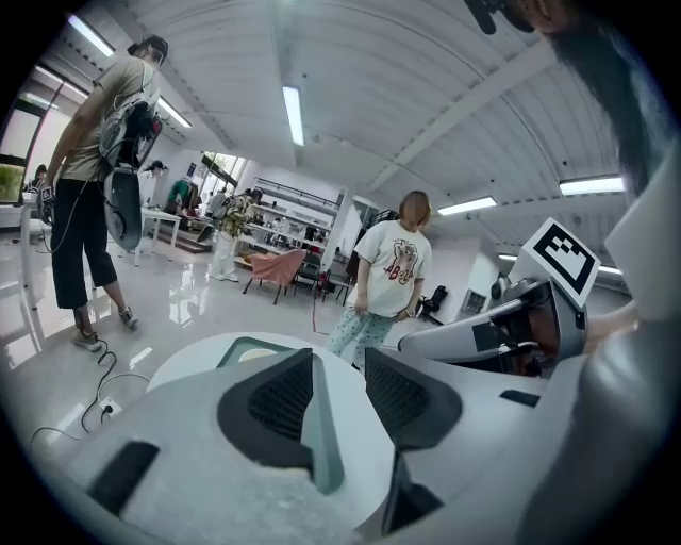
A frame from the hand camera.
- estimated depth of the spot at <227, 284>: 212cm
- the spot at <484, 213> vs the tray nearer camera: the tray
